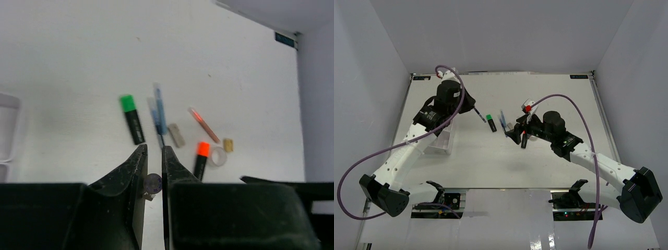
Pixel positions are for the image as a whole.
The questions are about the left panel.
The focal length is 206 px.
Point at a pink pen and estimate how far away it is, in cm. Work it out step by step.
Location: (204, 125)
Opposite edges: (190, 108), (218, 142)
Apparent size = √((218 - 190)² + (142 - 108)²) = 44 px
Physical size ≈ 11.6 cm
Depth = focal length × physical size / apparent size = 206 × 11.6 / 44 = 54.3 cm
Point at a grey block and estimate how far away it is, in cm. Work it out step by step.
Location: (176, 134)
Opposite edges: (170, 124), (182, 146)
Apparent size = √((182 - 170)² + (146 - 124)²) = 25 px
Physical size ≈ 5.8 cm
Depth = focal length × physical size / apparent size = 206 × 5.8 / 25 = 47.8 cm
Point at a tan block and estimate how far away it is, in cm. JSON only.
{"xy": [228, 144], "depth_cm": 53.0}
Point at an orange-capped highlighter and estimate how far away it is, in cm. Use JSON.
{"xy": [200, 159], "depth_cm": 48.5}
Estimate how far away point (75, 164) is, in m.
0.384
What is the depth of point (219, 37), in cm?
57.1
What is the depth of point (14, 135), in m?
0.346
